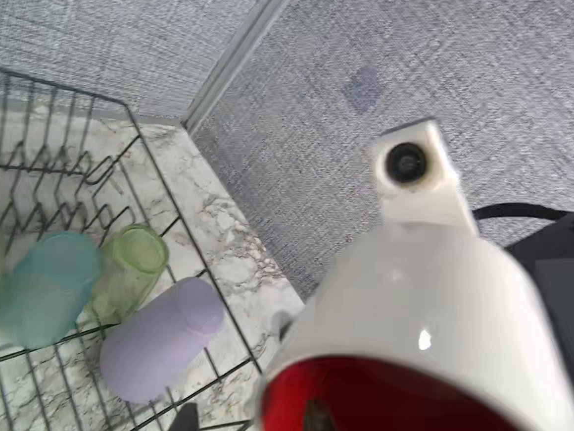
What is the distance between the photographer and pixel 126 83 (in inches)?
25.64

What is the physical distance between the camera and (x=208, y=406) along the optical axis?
1.391 ft

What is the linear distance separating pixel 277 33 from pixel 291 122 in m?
0.185

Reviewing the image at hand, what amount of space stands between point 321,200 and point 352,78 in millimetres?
243

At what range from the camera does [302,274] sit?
0.813 meters

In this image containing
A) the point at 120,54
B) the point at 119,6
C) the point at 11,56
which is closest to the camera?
the point at 11,56

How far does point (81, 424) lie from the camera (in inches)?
12.05

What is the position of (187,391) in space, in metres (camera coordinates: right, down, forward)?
(-0.130, 0.215, 0.413)

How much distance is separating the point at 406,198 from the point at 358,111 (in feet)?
1.865

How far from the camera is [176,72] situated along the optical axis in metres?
0.731

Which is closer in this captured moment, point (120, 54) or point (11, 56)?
point (11, 56)

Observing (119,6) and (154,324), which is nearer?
(154,324)

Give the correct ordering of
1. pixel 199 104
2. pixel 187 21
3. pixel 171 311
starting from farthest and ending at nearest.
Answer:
pixel 199 104
pixel 187 21
pixel 171 311

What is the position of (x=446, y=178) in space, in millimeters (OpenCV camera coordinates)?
(77, -16, 174)

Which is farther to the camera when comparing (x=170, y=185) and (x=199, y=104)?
(x=199, y=104)

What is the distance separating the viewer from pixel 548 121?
1.954 feet

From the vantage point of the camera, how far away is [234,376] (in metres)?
0.487

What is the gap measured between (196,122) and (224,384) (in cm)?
63.0

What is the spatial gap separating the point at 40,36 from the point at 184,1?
25.7 cm

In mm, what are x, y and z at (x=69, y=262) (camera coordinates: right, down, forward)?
(-190, 38, 267)

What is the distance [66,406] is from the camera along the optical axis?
30.5 cm

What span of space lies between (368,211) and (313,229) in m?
0.128

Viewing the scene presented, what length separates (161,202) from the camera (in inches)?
23.31
